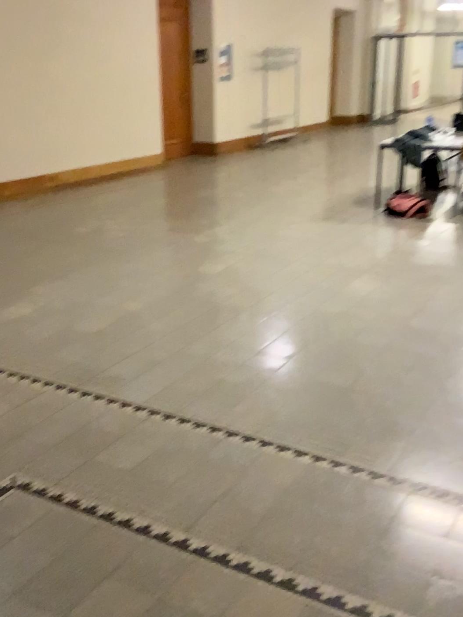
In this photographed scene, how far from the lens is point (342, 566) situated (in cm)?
230

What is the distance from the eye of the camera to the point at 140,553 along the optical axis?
7.79 feet

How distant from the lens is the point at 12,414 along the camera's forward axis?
3.31 metres

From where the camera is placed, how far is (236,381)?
3.64 metres

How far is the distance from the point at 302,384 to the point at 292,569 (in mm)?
1401

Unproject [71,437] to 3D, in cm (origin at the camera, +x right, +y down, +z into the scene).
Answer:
(-70, 57, 310)

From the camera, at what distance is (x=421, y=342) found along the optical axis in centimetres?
415

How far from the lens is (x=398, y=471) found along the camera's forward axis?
9.35 ft

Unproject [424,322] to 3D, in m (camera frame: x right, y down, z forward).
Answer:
(1.23, 0.09, 4.46)

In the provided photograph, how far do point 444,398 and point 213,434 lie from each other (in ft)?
3.89

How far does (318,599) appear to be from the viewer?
216cm

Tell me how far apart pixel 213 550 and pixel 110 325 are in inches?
88.5

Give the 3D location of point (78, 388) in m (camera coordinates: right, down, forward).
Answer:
(-0.78, 0.40, 3.57)

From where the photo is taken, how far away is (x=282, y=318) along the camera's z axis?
14.8 ft

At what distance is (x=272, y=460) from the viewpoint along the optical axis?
2920mm
